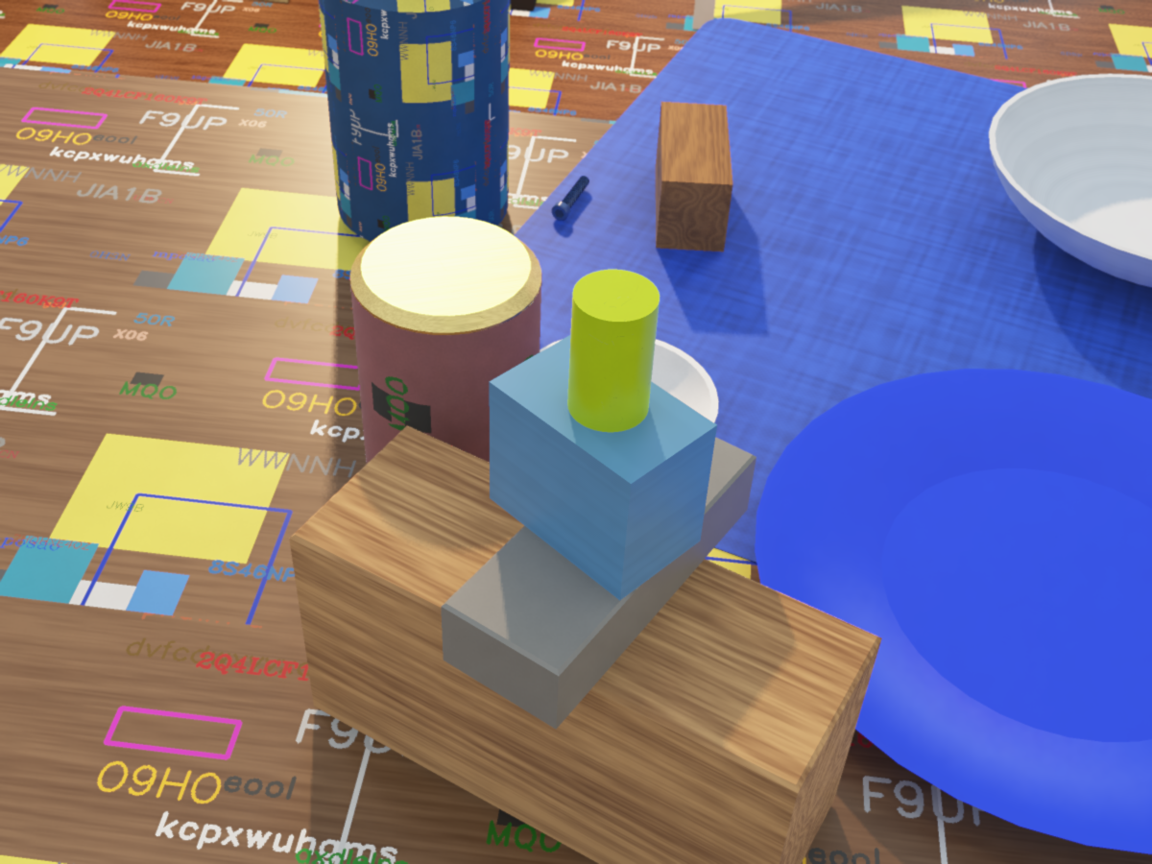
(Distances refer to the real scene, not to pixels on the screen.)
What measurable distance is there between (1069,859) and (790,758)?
0.14m

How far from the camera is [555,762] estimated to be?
1.369ft

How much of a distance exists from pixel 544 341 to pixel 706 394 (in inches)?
3.47

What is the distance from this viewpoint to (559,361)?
1.242ft

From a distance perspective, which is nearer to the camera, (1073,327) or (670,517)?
(670,517)

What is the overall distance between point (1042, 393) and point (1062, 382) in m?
0.01

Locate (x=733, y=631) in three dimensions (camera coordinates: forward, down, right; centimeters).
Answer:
(40.0, 5.8, 4.6)

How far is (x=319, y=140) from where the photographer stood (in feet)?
2.50

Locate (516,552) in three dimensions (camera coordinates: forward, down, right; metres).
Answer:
(0.386, 0.034, -0.017)

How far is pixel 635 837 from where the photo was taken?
41.8 centimetres

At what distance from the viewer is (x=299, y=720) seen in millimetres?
477

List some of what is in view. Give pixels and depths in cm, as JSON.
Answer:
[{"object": "cylinder", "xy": [612, 349], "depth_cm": 33.9}]

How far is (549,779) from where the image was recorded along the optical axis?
16.72 inches

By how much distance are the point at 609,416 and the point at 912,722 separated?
7.44 inches

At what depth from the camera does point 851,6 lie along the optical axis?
2597mm

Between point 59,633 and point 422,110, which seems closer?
point 59,633

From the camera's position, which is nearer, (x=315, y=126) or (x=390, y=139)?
(x=390, y=139)

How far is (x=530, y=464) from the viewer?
14.77 inches
